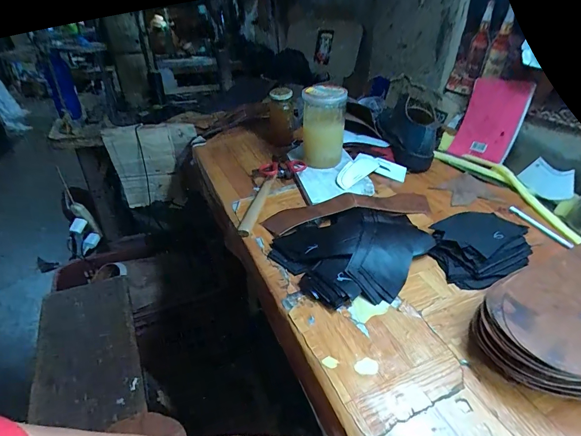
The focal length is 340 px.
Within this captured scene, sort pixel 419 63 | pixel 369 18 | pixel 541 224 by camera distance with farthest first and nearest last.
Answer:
1. pixel 369 18
2. pixel 419 63
3. pixel 541 224

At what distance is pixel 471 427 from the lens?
1.147 ft

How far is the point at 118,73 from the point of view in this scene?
62.96 inches

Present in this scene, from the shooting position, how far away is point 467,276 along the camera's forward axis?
51.7cm

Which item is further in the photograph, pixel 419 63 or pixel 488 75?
pixel 419 63

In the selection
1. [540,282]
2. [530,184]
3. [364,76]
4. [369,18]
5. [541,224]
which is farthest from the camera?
[364,76]

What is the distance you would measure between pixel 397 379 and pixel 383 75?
107.1 cm

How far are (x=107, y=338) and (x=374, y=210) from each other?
0.704 meters

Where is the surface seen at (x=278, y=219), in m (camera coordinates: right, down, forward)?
(-0.022, 0.004, 0.644)

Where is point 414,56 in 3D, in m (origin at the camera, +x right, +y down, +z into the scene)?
(0.386, -0.500, 1.048)

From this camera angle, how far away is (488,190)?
0.727 meters

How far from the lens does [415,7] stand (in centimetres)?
102.1

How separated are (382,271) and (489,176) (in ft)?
1.464

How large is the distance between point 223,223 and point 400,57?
809mm

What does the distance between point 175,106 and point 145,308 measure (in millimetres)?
931

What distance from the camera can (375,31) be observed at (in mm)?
1153

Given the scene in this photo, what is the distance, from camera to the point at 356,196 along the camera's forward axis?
0.668m

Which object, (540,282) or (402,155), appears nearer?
(540,282)

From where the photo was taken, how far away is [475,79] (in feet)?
2.996

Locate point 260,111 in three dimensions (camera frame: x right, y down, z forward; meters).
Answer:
(-0.106, -0.372, 1.185)

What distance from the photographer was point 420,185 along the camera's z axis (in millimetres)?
776

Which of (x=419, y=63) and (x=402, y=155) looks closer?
(x=402, y=155)

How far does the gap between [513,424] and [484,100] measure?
0.790 meters
